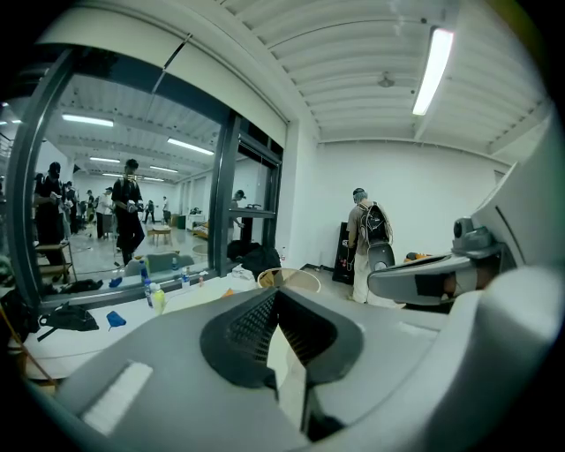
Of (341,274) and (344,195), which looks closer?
(341,274)

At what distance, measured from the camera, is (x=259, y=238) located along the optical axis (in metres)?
2.128

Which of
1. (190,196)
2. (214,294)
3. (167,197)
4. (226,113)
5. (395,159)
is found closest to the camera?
(214,294)

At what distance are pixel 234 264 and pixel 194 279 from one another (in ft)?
1.714

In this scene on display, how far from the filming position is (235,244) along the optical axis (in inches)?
68.82

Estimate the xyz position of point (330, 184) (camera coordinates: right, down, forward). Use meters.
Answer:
(1.001, -0.795, 2.511)

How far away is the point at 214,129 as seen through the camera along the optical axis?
2419mm

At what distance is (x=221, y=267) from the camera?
1.211m

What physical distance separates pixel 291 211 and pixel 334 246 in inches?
50.68

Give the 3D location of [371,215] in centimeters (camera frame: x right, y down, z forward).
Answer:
(112.1, -11.0, 146.2)

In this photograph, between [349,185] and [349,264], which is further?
[349,185]

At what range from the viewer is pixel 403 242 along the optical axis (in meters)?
1.889

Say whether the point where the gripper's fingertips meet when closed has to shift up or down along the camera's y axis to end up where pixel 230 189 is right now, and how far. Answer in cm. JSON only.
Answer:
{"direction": "up", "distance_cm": 39.6}

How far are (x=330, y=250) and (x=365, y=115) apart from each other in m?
2.533

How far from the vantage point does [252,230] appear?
223.0cm

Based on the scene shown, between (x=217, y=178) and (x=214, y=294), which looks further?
(x=217, y=178)

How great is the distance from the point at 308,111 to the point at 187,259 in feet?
9.327

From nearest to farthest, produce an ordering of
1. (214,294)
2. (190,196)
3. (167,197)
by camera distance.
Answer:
(214,294) < (167,197) < (190,196)

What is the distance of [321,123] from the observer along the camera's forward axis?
2099 millimetres

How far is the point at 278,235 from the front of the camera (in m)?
1.956

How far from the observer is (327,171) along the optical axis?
8.285ft

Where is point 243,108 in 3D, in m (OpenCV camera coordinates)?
(-0.384, -1.206, 1.091)

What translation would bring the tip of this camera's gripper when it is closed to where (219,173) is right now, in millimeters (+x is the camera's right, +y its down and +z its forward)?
(-609, -559, 1091)

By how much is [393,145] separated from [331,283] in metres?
2.823

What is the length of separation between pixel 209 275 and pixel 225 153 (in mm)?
1209

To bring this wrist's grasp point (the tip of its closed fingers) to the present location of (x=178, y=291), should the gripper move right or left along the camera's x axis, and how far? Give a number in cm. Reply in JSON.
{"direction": "left", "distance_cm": 81.7}

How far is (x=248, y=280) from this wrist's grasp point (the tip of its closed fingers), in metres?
1.290
